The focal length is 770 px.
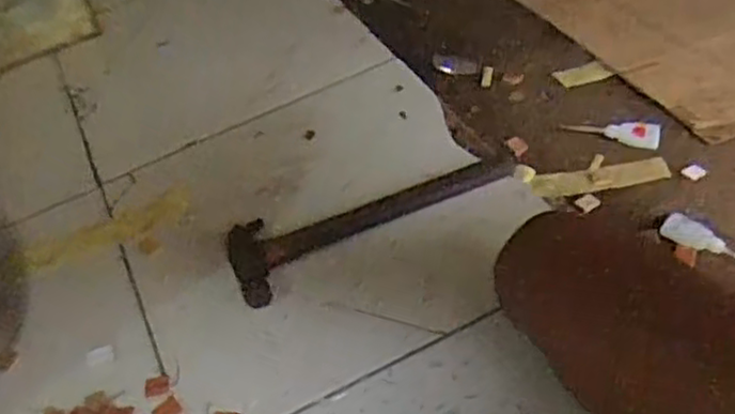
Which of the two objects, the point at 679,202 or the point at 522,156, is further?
the point at 522,156

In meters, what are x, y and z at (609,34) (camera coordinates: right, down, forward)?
(0.346, -0.246, 1.105)

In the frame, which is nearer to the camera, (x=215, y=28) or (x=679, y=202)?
(x=679, y=202)

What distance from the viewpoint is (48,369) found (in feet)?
2.31

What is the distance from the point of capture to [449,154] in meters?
0.82

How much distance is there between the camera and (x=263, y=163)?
2.851 ft

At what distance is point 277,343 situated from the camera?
683 millimetres

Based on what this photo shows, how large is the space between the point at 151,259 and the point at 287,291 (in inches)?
6.48

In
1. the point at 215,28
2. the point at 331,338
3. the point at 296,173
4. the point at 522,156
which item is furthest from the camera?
the point at 215,28

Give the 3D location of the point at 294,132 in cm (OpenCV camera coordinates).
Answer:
(-8.5, -8.7, 89.0)

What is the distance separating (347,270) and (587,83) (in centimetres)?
51.7

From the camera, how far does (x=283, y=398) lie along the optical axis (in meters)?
0.64

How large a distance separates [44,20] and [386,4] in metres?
0.57

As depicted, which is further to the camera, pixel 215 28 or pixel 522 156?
pixel 215 28

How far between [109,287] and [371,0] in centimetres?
77.8

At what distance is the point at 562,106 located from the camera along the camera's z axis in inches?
40.09

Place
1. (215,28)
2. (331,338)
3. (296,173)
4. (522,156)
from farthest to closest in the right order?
(215,28) > (522,156) > (296,173) > (331,338)

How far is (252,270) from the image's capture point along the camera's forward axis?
743 mm

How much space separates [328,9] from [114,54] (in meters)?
0.33

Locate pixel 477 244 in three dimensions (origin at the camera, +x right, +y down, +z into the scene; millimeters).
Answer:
(105, 36, 741)

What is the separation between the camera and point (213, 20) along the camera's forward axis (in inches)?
44.09

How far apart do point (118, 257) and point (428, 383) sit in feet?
1.20

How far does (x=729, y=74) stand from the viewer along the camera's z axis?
102.6 centimetres
